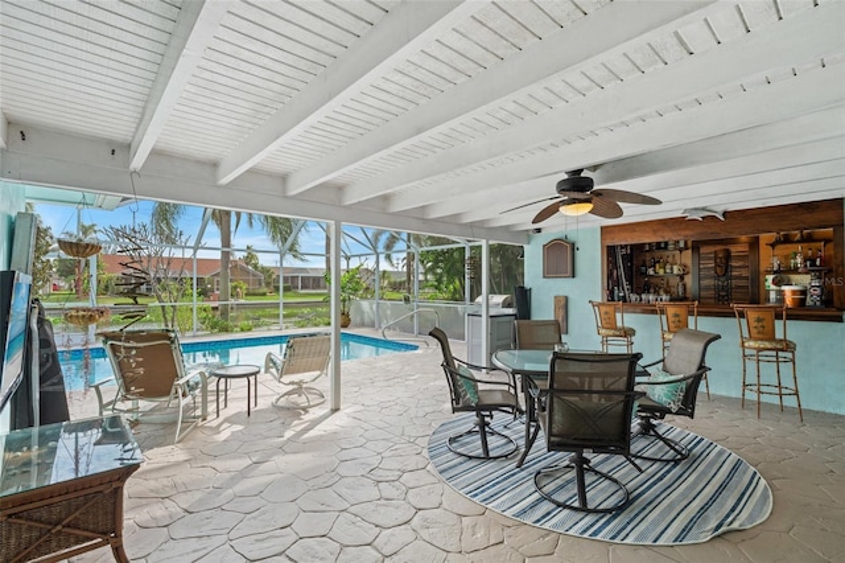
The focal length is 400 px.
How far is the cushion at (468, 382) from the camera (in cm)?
337.7
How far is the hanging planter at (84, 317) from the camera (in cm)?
284.4
